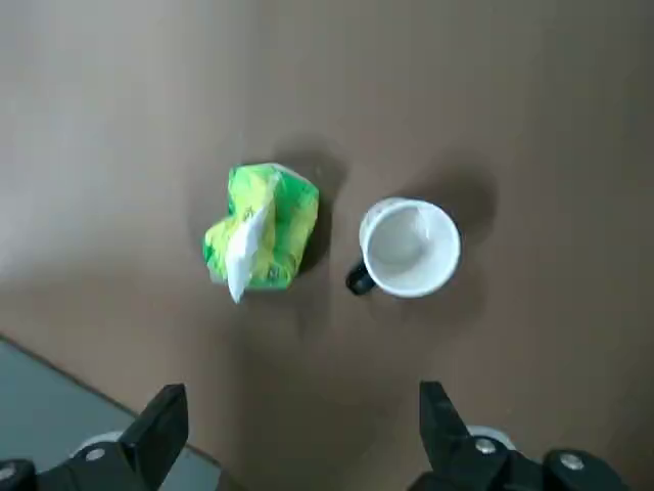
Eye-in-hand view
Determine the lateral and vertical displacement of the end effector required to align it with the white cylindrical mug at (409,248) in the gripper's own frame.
10.4 cm to the right, then 1.7 cm up
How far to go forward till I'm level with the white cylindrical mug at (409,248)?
32.2 cm
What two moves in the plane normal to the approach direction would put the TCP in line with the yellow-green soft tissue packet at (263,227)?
5.7 cm to the left, then 4.6 cm up
